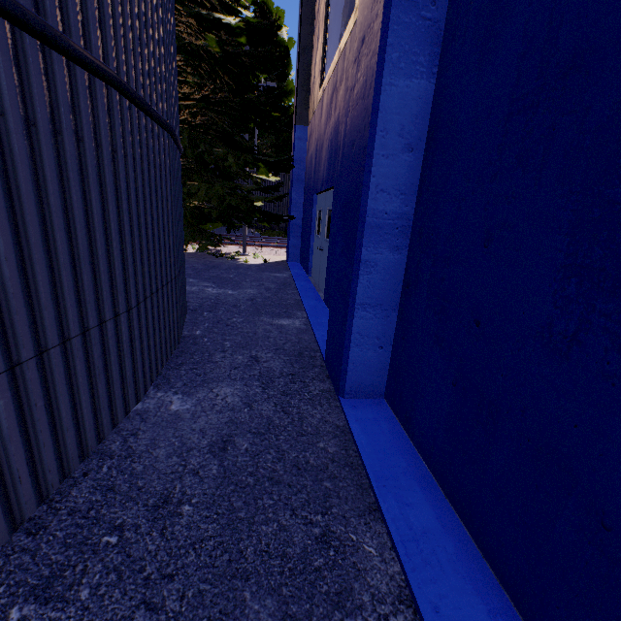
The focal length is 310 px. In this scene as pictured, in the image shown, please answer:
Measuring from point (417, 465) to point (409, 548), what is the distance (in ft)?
2.38

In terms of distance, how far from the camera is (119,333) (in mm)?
2693

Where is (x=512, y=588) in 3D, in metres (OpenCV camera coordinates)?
(1.06, 1.45, 1.62)

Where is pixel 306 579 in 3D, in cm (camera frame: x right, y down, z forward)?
(-2, 148, 170)

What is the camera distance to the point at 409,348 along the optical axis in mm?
2855

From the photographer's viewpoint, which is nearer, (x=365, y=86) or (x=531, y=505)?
(x=531, y=505)

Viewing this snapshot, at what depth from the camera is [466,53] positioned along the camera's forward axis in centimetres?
217

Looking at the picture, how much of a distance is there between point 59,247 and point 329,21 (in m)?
9.98

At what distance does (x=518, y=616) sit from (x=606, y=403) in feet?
4.10

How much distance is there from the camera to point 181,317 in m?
4.88

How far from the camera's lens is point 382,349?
325 cm

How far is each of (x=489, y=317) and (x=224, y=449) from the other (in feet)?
7.30

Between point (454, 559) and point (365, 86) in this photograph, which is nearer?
point (454, 559)

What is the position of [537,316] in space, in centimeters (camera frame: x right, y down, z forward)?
(112, 3, 153)

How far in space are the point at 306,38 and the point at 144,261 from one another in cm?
1173

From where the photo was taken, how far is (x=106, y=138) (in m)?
2.34

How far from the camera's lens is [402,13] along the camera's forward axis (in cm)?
240

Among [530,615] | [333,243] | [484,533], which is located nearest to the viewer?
[530,615]

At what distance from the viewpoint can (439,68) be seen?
252cm

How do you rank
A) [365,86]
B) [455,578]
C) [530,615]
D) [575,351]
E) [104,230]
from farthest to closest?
1. [365,86]
2. [104,230]
3. [455,578]
4. [530,615]
5. [575,351]

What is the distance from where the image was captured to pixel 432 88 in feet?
8.47

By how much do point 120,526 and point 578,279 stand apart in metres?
2.80
